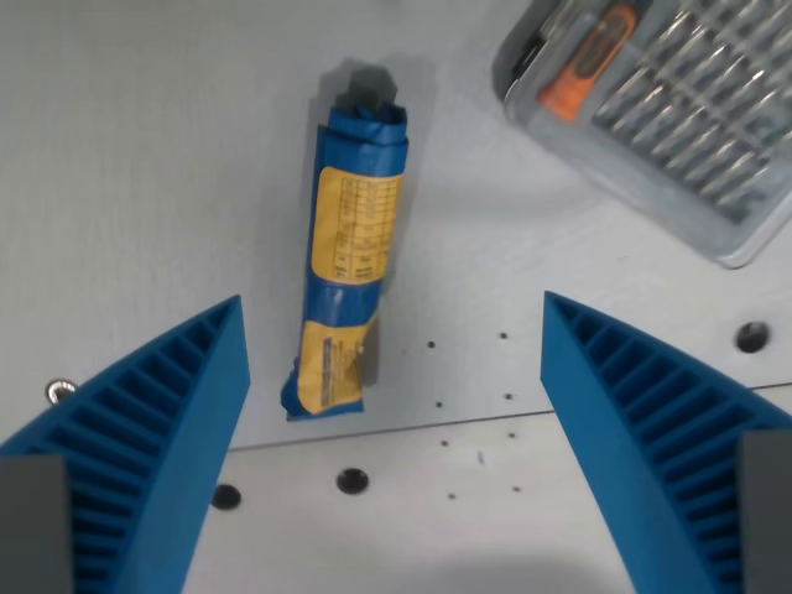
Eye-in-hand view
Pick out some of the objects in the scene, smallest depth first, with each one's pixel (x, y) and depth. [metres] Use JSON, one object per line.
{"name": "blue rolled plastic package", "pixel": [360, 160], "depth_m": 0.295}
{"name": "orange screwdriver handle", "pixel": [564, 97], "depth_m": 0.301}

